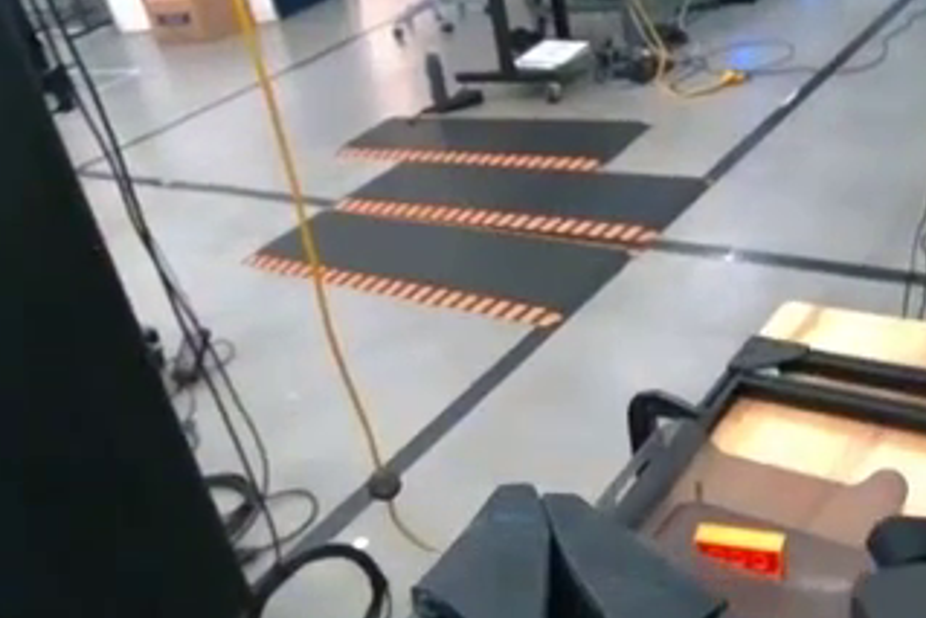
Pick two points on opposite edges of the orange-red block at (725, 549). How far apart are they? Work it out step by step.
Physical size ~ 6.6 cm
Opposite edges: (693, 545), (785, 557)
Size in pixels = sqrt((785 - 693)**2 + (557 - 545)**2) = 93 px
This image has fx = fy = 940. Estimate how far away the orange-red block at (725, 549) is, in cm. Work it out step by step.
Depth = focal length * physical size / size in pixels = 940 * 6.6 / 93 = 66.7 cm
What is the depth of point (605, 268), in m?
3.042
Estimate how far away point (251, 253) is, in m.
3.689
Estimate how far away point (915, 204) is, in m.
3.023
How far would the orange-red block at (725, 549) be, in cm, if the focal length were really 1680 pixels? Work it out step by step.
Depth = focal length * physical size / size in pixels = 1680 * 6.6 / 93 = 119.2 cm
